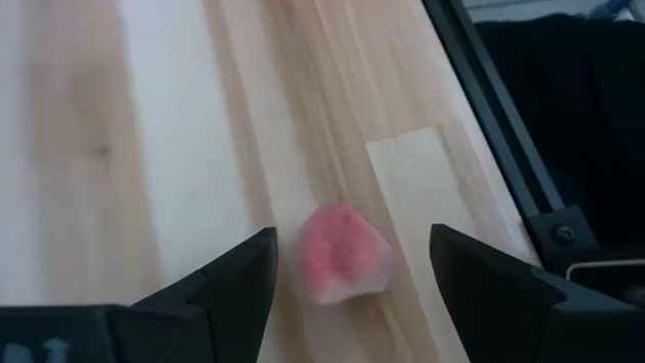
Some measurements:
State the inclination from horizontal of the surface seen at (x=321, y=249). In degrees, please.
Approx. 14°.
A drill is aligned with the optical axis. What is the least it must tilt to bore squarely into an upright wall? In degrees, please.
Approx. 72°.
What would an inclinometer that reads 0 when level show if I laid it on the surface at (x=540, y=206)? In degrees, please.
Approx. 8°.
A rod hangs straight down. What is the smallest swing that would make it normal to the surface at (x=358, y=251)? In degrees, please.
Approx. 9°.
